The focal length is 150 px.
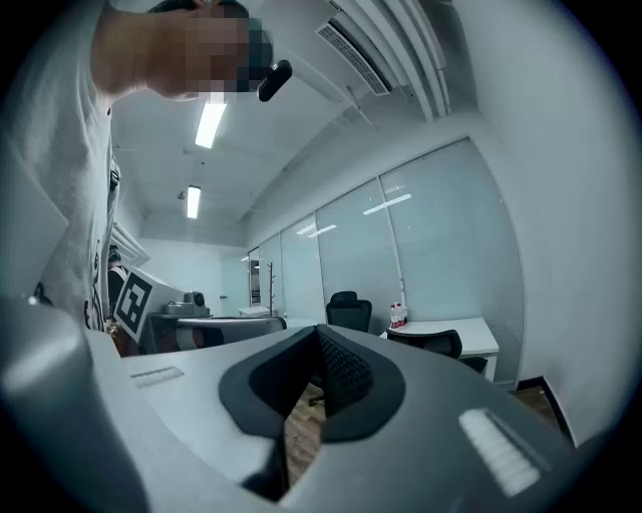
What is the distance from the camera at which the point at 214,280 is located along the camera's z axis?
11.841 feet

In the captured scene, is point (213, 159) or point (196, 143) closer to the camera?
point (196, 143)

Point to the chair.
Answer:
[426,343]

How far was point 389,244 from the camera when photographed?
1.546 metres

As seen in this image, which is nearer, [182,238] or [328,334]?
[328,334]

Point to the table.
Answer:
(473,337)

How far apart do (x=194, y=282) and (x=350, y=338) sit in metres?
4.616

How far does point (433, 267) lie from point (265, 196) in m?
3.696

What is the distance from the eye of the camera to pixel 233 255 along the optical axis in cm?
406.6

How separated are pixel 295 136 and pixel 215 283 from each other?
12.980ft

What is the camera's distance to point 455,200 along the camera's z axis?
1075 mm

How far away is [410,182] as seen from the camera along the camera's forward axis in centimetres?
137.9

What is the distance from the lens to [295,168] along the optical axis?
276.9 centimetres

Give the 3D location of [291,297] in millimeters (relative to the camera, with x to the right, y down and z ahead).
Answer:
(-553, 788, 2749)

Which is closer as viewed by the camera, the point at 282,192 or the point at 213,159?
the point at 213,159

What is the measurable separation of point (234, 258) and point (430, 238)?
4.567m

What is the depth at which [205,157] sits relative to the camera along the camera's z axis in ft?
6.274

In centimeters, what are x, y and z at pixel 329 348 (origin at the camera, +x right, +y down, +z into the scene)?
(0.5, 5.9, 8.7)

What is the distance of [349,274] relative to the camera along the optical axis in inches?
74.49
